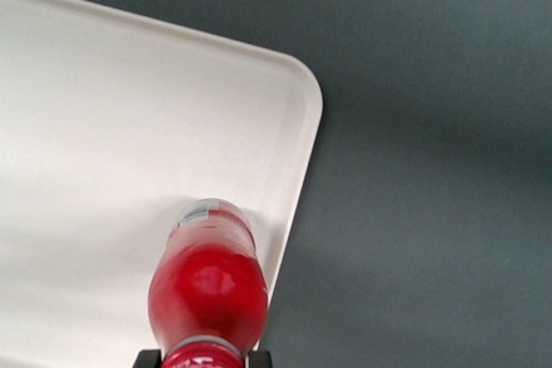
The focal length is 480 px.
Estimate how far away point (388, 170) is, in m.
0.35
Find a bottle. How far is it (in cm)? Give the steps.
Location: (207, 293)
Endpoints: (152, 327), (263, 327)
Span in pixels = 263 - 152 = 111 px
True span ≈ 4.2 cm
Depth = focal length × true span / span in pixels = 480 × 4.2 / 111 = 18.2 cm
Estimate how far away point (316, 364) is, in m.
0.36
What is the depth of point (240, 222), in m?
0.27
